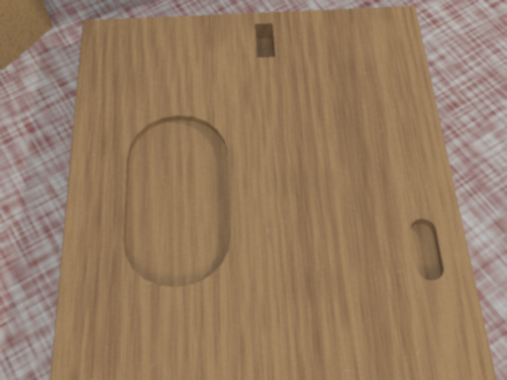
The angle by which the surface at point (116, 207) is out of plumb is 90 deg.
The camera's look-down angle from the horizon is 61 deg.
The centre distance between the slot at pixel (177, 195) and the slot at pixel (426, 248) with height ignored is 9.3 centimeters.
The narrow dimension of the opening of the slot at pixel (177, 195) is 3.9 centimeters.
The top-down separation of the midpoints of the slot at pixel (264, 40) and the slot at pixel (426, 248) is 11.3 centimeters.
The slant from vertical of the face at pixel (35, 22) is 0 deg.
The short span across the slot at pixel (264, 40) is 0.8 centimeters.
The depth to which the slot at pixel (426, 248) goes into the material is 0.4 centimeters.
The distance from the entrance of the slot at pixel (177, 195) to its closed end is 0.3 centimeters.
